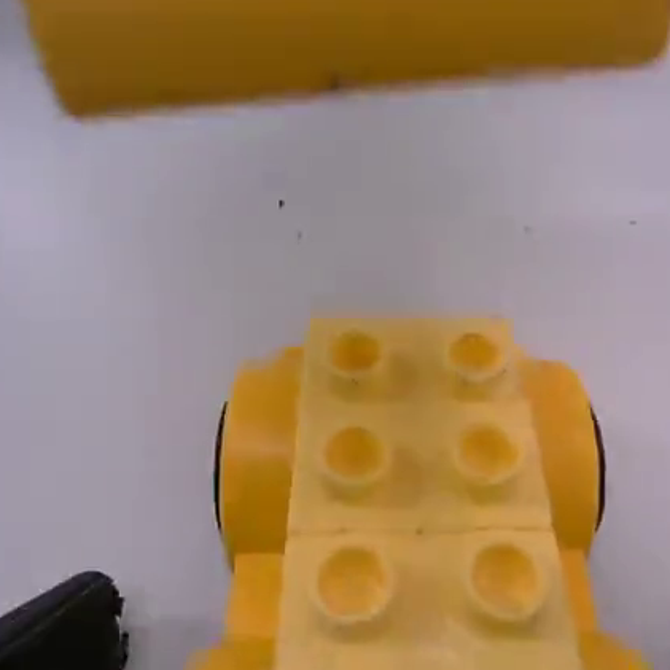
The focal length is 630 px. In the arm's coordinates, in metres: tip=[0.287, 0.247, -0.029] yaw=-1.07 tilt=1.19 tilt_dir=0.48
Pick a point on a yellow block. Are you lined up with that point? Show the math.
Yellow block: pixel (120, 46)
Where the gripper would land, going straight down: (418, 605)
Gap right in the image ~ -0.019 m
Gap up in the image ~ -0.006 m (measured in the arm's xy plane; from this camera angle, the point appears above the landing spot)
Image right, in the arm's axes = (cos(yaw), sin(yaw)) = (cos(-1.07), sin(-1.07)) = (0.480, -0.877)
Image up, in the arm's axes = (-sin(yaw), cos(yaw)) = (0.877, 0.480)
Move = gap right * image right + gap up * image up = -0.019 * (0.480, -0.877) + (-0.006) * (0.877, 0.480) = (-0.014, 0.014) m
Goal = tip + move = (0.287, 0.247) + (-0.014, 0.014) = (0.273, 0.261) m
Distance to move = sqrt((-0.014)**2 + 0.014**2) = 0.01980 m
Lined up (within 0.02 m)? 0.01980 < 0.02, so yes
